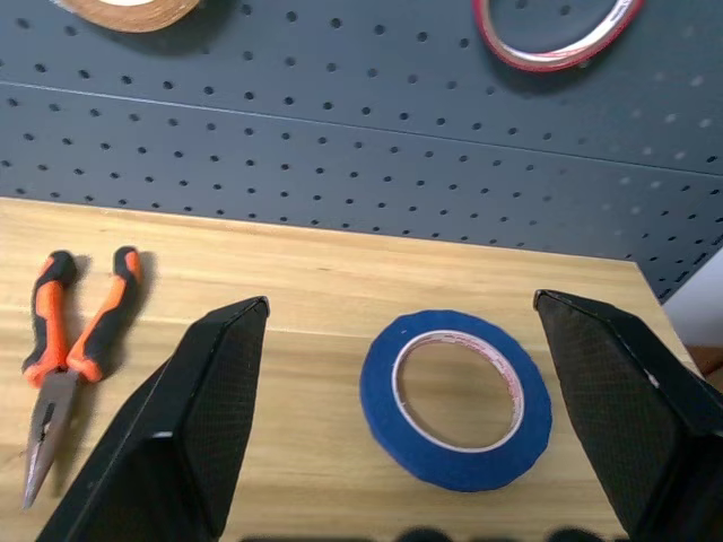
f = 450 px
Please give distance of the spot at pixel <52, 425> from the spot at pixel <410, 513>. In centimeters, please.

18.1 cm

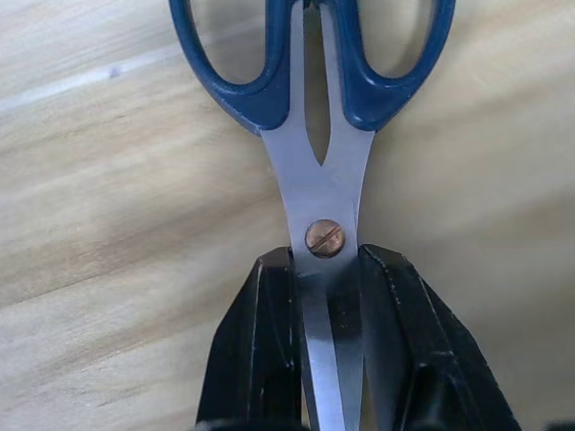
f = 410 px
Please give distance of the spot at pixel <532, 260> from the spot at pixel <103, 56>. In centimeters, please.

13.6 cm

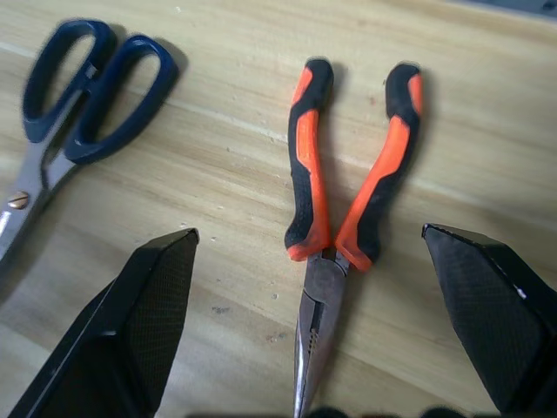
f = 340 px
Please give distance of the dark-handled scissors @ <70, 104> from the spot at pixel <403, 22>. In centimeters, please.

18.1 cm

